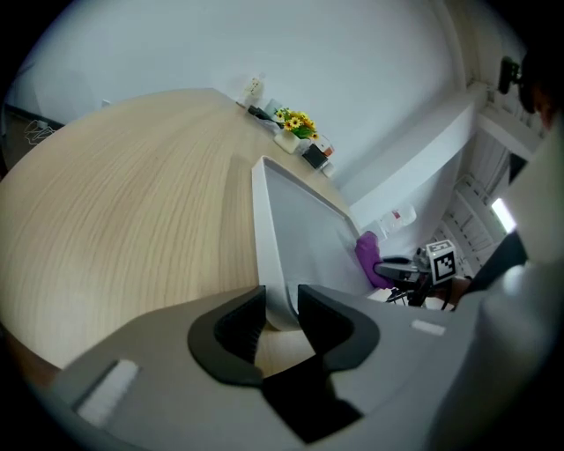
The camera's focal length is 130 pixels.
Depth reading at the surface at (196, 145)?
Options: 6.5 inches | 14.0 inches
6.5 inches
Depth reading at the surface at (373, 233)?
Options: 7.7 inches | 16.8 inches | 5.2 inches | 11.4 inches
11.4 inches
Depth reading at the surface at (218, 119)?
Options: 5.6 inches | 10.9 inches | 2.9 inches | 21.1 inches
10.9 inches
